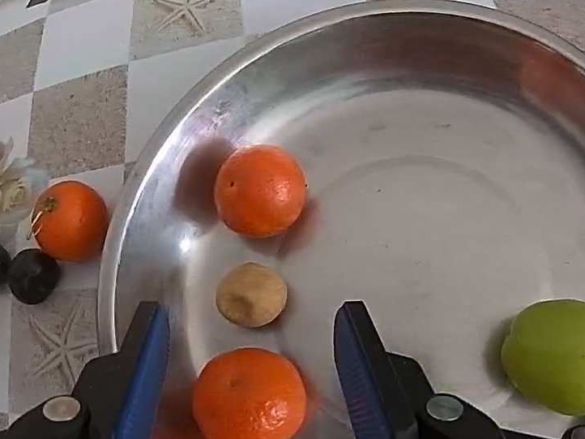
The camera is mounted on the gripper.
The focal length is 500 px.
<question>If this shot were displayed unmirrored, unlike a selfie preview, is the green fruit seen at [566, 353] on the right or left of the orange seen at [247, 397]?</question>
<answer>right</answer>
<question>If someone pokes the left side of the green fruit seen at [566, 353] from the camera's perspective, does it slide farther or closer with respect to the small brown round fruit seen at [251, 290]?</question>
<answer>farther</answer>
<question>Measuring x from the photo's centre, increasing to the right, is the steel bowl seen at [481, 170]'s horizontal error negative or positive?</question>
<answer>positive</answer>
